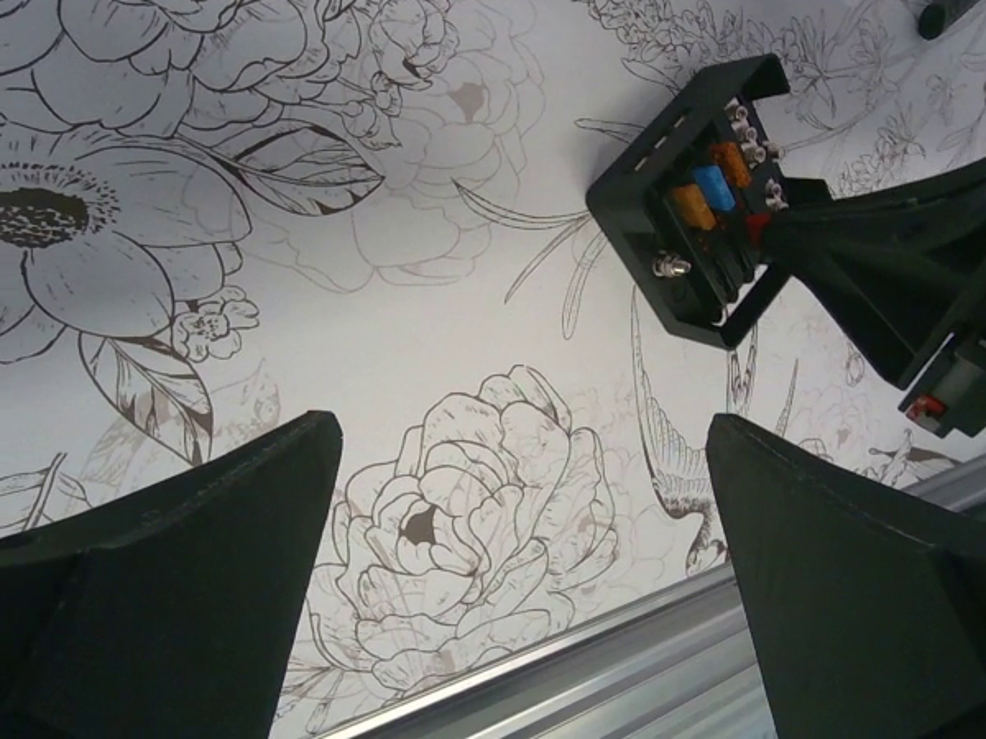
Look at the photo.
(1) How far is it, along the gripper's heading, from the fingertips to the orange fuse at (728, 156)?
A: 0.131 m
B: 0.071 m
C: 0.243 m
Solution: A
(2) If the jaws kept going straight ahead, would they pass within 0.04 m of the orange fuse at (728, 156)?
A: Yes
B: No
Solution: B
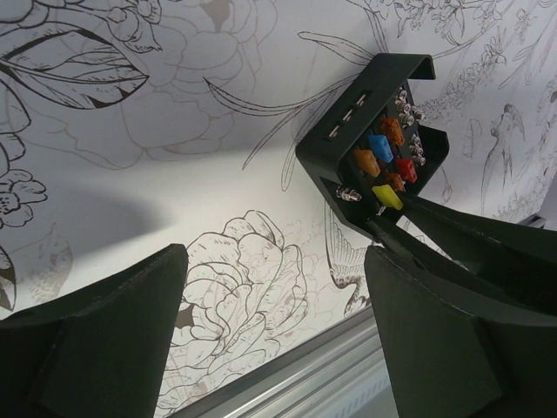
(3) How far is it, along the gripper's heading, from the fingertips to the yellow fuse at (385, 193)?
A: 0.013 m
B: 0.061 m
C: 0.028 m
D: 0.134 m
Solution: B
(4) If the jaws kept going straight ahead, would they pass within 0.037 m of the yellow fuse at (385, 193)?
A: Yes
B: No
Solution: B
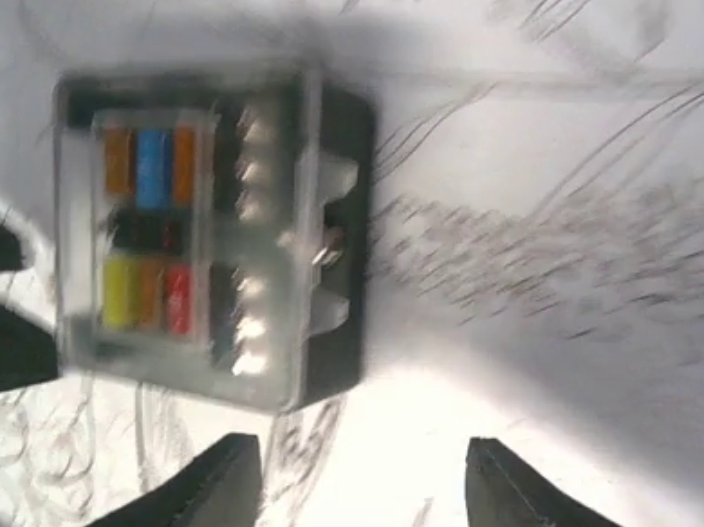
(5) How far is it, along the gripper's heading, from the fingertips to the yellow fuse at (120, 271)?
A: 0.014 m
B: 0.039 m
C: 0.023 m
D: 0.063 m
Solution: D
